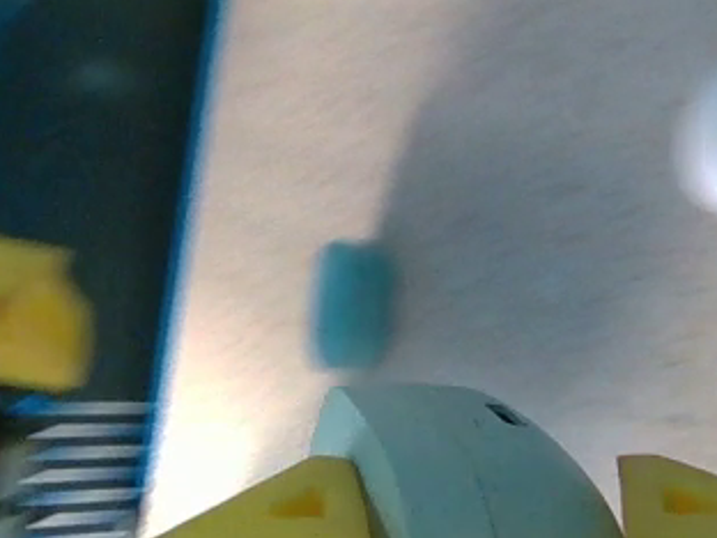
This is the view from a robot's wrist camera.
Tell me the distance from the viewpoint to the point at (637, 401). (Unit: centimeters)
26.7 cm

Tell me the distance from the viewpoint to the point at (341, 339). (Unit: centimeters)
40.4 cm

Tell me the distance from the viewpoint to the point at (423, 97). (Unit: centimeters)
40.4 cm

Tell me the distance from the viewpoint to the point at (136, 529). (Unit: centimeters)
81.6 cm

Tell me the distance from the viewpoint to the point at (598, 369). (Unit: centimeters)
28.4 cm

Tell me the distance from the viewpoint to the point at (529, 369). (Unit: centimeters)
31.7 cm

